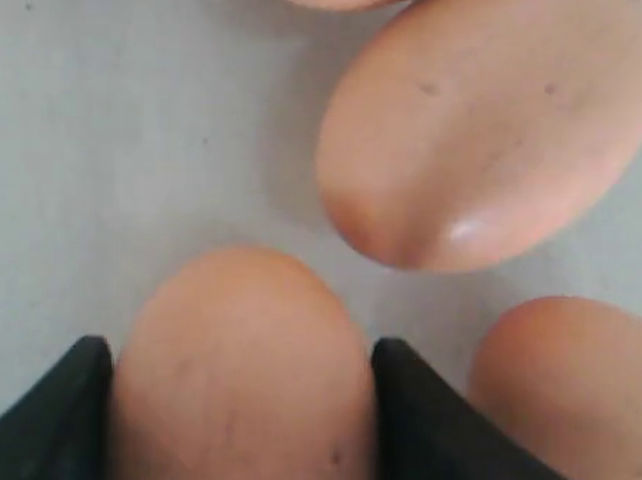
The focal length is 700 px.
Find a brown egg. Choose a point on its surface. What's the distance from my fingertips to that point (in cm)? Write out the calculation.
Where the fingertips would meet: pixel (241, 387), depth ~ 12.0 cm
Brown egg: pixel (242, 443), depth ~ 8.7 cm
Ahead = object depth - fingertip depth = 8.7 - 12.0 = -3.3 cm
Right of the fingertips ~ 0.0 cm
Down from the fingertips ~ -0.2 cm
Straight-line distance = sqrt(ahead**2 + right**2 + down**2) = sqrt((-3.3)**2 + 0.0**2 + (-0.2)**2) = 3.3 cm
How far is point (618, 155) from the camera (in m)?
0.103
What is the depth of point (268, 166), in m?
0.138
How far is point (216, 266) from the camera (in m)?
0.103
